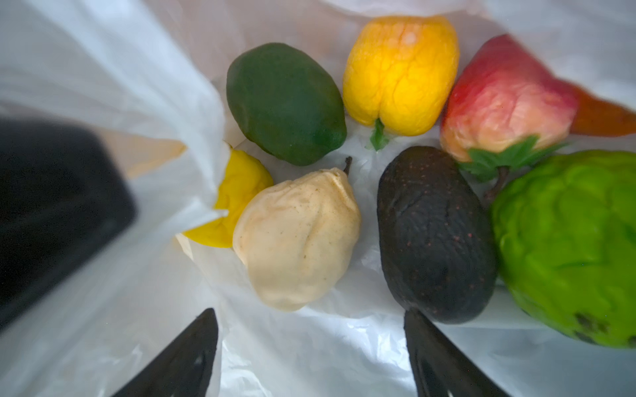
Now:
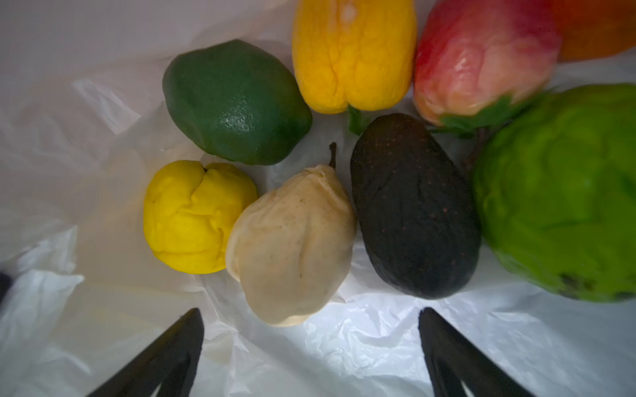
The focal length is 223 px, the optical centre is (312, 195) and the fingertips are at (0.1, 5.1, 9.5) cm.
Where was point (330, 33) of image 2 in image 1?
[389, 47]
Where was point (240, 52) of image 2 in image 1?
[302, 61]
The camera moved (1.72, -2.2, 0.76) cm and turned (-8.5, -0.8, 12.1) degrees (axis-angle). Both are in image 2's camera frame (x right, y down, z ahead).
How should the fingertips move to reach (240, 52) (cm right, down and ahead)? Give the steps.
Same point in image 1: (302, 61)
Lens distortion: small, but non-square pixels can throw off triangulation
Depth ≈ 11.6 cm
Right of the camera ≈ -3.7 cm
Down from the camera ≈ -6.9 cm
Offset = (right, down, depth) − fingertips = (-3.7, -6.9, 11.6) − (0.1, 5.1, 9.5) = (-3.8, -12.0, 2.1) cm
Between the fingers? no
